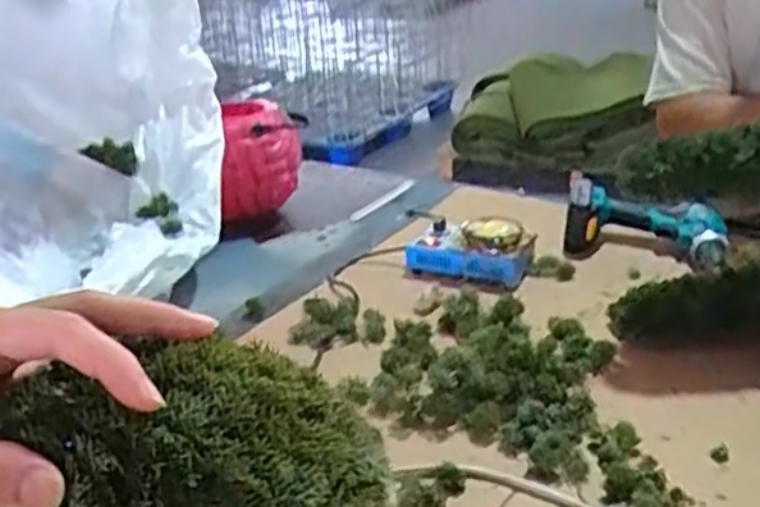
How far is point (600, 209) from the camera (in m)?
1.107
